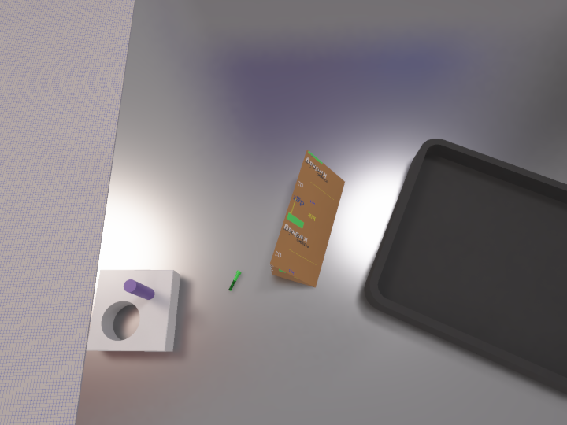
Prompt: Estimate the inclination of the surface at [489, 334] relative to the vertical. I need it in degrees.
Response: 90

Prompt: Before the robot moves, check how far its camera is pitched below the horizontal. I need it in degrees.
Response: 70

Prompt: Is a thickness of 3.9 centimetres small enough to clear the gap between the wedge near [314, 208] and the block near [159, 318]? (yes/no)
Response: Yes.

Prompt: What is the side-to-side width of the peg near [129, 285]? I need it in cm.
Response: 0.9

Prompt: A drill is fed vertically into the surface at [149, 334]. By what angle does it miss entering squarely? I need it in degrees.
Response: 0

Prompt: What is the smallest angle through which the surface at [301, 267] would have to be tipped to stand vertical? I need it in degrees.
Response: 44

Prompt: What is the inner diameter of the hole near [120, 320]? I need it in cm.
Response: 3.1

